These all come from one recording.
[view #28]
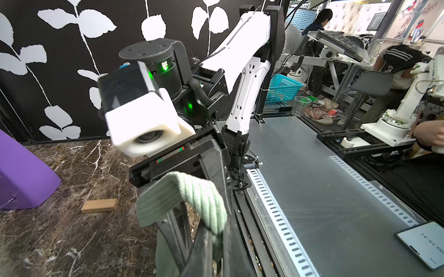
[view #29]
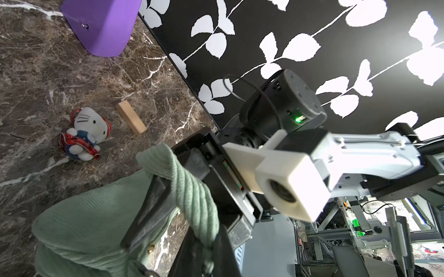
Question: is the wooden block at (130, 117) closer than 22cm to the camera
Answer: no

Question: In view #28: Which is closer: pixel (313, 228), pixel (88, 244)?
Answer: pixel (88, 244)

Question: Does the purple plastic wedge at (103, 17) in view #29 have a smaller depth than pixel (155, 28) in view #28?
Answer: yes

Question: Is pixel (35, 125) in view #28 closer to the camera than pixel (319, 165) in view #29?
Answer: no

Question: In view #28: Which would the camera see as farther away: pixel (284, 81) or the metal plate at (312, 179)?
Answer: pixel (284, 81)

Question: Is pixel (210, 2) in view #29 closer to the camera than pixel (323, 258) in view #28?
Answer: no

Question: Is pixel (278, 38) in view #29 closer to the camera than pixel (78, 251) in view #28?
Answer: no

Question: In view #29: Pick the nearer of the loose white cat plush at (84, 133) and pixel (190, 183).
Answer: pixel (190, 183)

